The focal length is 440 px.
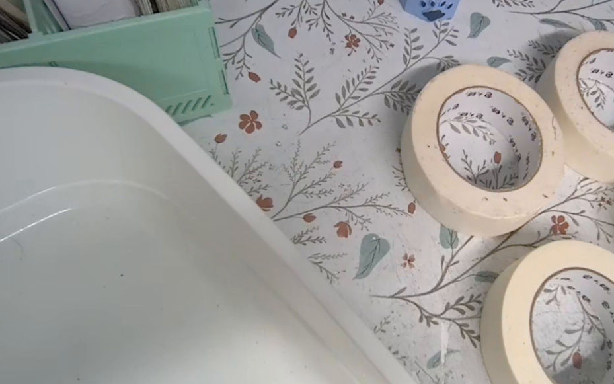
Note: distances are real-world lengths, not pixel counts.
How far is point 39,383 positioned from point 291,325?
13.5 cm

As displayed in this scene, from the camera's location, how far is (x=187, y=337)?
28.0 centimetres

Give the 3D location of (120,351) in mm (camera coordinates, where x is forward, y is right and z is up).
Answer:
(277, -102, -86)

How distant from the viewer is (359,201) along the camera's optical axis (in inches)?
12.44

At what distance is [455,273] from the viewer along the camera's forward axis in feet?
0.97

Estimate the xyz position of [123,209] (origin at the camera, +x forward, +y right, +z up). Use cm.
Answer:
(30.7, -11.0, -1.1)

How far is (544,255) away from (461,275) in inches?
2.27

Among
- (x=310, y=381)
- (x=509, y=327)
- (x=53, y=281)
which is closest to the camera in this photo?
(x=509, y=327)

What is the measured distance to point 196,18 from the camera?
26.6 centimetres

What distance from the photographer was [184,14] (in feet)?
0.86

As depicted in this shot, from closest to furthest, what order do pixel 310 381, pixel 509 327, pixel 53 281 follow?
pixel 509 327 → pixel 310 381 → pixel 53 281

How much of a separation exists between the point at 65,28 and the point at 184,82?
73mm

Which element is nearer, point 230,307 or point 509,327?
point 509,327

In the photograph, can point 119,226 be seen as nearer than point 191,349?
No

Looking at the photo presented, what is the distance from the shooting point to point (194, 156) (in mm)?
227

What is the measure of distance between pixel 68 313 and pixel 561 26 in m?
0.44

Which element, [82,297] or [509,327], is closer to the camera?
[509,327]

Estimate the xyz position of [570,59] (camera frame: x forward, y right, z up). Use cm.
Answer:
(32.8, 21.1, 10.0)

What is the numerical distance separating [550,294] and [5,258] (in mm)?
346

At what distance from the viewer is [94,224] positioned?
0.30 metres

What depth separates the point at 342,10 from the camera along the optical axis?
15.09 inches

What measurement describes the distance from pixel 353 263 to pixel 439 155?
89 millimetres

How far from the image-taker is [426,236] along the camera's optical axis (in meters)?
0.30
